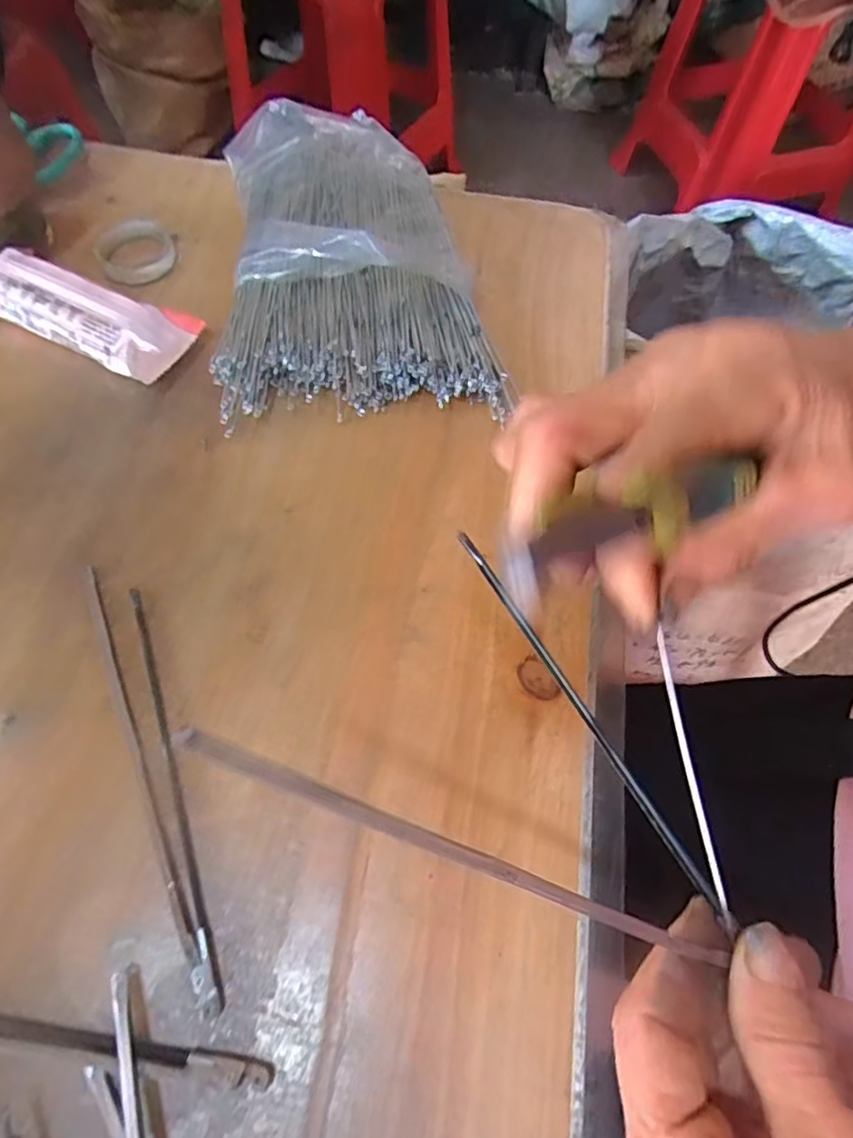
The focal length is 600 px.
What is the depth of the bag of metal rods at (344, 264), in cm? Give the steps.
Opposite edges: (360, 113), (360, 414)
True span ~ 17.8 cm
Span in the image = 414 - 113 = 301 px
Distance from the camera = focal length * true span / span in the image = 600 * 17.8 / 301 = 35.5 cm
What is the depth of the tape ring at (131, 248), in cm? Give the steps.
Opposite edges: (95, 252), (177, 252)
True span ~ 5.1 cm
Span in the image = 177 - 95 = 82 px
Distance from the camera = focal length * true span / span in the image = 600 * 5.1 / 82 = 37.3 cm
